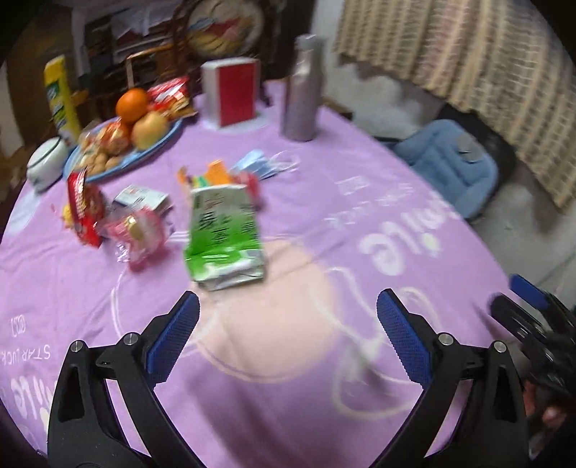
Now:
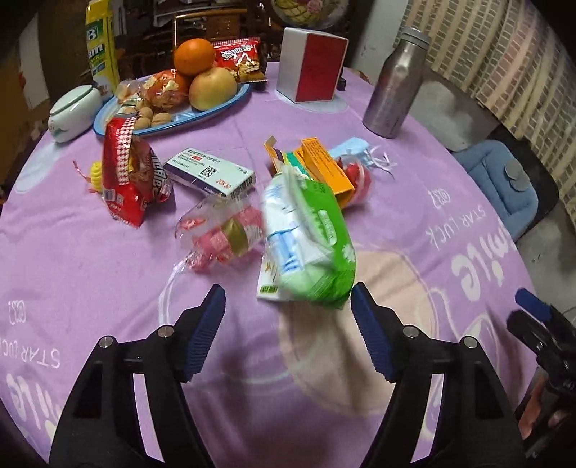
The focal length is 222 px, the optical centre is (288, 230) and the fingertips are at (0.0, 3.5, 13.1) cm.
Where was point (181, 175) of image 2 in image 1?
[124, 206]
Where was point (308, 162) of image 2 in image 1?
[212, 181]
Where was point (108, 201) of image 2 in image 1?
[77, 232]
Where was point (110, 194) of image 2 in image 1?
[78, 227]
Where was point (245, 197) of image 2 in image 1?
[165, 215]
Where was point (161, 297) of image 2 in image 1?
[112, 293]
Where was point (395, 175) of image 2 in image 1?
[300, 174]
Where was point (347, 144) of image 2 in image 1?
[245, 158]
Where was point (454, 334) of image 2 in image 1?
[364, 309]
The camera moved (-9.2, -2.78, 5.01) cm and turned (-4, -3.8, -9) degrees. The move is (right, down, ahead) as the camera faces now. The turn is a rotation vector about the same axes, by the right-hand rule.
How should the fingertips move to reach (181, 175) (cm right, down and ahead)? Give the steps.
Same point in image 1: (124, 206)
Lens distortion: too large to triangulate
Depth by eye: about 19.6 cm
Right of the camera: about -10.5 cm
Down from the camera: about -5.4 cm
Offset = (right, down, depth) - fingertips = (-10.5, -5.4, 19.6) - (0.0, 3.5, 13.1) = (-10.5, -8.9, 6.5) cm
Between the fingers? no
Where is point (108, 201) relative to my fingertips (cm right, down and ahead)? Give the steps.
Same point in image 1: (77, 232)
Lens distortion: too large to triangulate
Depth by eye: about 17.0 cm
Right of the camera: about -18.4 cm
Down from the camera: about -3.0 cm
Offset = (right, down, depth) - fingertips = (-18.4, -3.0, 17.0) - (0.0, 3.5, 13.1) = (-18.4, -6.5, 3.9) cm
Between the fingers? no
